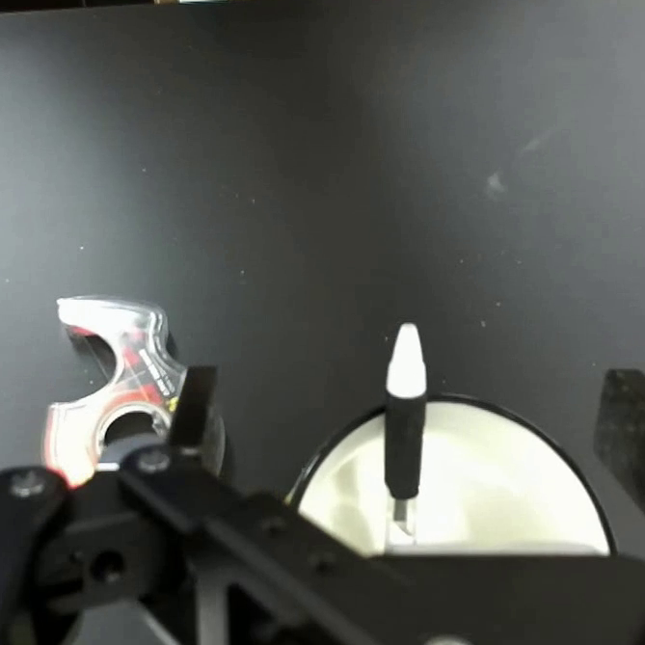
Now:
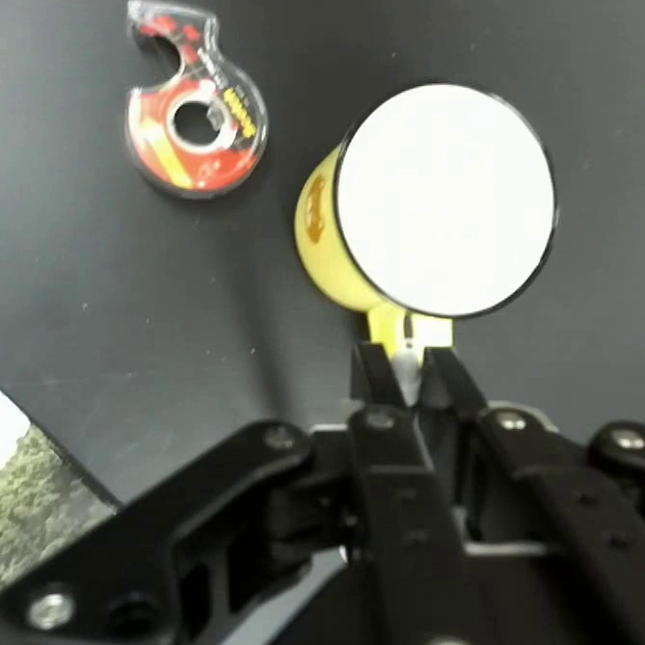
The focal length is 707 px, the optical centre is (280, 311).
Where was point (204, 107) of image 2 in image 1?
[147, 417]
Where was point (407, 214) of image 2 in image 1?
hidden
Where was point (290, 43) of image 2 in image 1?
[258, 334]
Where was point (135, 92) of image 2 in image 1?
[57, 406]
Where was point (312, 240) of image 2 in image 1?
hidden
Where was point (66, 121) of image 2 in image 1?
out of view
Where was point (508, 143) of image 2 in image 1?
[530, 474]
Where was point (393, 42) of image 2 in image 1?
[384, 326]
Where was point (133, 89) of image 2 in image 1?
[62, 399]
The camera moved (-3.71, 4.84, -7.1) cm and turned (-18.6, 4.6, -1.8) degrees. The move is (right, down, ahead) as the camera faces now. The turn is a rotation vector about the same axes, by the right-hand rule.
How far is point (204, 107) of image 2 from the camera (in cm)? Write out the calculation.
In image 1: (147, 417)
Lens distortion: small
Without the rotation = (147, 417) rotated by (18.6, -4.6, 1.8) degrees = (86, 180)
Disparity in x = 86 - 204 = -118 px
Pixels from centre = 86 - 280 = -194 px
Depth = (focal length * move right - pixels from centre * move ahead) / disparity = (707 * (-3.71) - (-194) * (-7.1)) / (-118) = (-2622.97 - 1377.4) / (-118) = -4000.37 / (-118) = 33.9 cm
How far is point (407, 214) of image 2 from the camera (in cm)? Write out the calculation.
In image 1: hidden, so can't triangulate
Depth: about 27.3 cm
